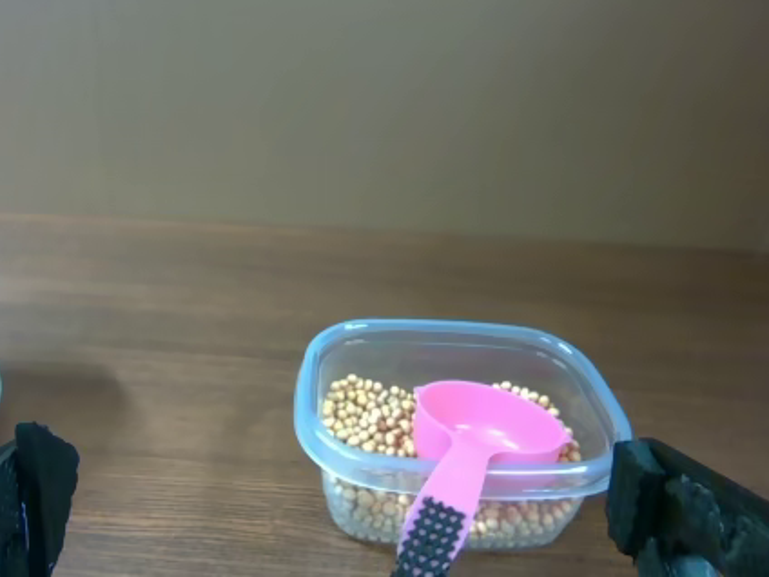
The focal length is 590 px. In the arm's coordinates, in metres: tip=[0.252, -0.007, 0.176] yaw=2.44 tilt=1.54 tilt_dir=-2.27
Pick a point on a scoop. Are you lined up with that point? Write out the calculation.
Scoop: pixel (496, 423)
Spot straight below the gripper: below the image
Error right in the image ≈ 0.087 m
Error up in the image ≈ 0.165 m
Image right, in the arm's axes = (cos(yaw), sin(yaw)) = (cos(2.44), sin(2.44)) = (-0.764, 0.645)
Image up, in the arm's axes = (-sin(yaw), cos(yaw)) = (-0.645, -0.764)
Move = error right · image right + error up · image up = 0.087 · (-0.764, 0.645) + 0.165 · (-0.645, -0.764) = (-0.173, -0.070) m
New position = tip + move = (0.252, -0.007) + (-0.173, -0.070) = (0.079, -0.077) m
Length of the move = √((-0.173)² + (-0.070)²) = 0.187 m
Lined up (within 0.02 m)? 0.187 ≥ 0.02, so no
